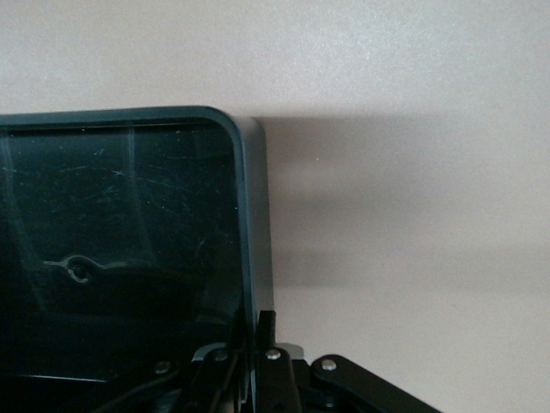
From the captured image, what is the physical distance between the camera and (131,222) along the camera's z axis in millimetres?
233

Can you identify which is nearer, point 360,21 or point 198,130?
point 360,21

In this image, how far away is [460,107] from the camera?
0.629ft

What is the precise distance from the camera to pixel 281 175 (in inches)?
8.60

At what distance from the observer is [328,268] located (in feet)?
0.772

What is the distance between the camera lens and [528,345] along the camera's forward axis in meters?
0.235

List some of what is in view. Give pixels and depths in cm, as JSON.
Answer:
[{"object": "box", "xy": [249, 215], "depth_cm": 13.3}]

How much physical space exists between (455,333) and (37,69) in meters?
0.339

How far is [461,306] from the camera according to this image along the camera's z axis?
0.232m

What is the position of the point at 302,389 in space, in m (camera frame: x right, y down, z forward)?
(0.008, 0.058, 0.106)

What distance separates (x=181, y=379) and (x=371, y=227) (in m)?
0.153

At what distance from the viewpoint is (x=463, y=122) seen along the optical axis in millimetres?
194

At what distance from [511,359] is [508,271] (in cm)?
7.3

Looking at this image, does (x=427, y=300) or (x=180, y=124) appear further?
(x=427, y=300)

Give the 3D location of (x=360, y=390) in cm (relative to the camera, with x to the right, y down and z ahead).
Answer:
(2.4, 5.3, 9.6)

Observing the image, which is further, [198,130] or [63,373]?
[63,373]

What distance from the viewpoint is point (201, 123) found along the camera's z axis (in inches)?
7.99

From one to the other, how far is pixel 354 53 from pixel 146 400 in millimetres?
191
